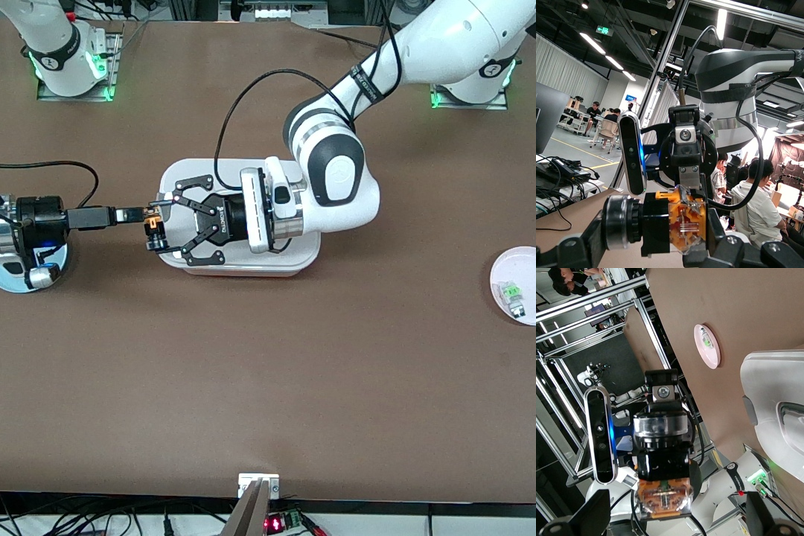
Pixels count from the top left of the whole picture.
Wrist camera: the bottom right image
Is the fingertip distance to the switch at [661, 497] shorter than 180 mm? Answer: Yes
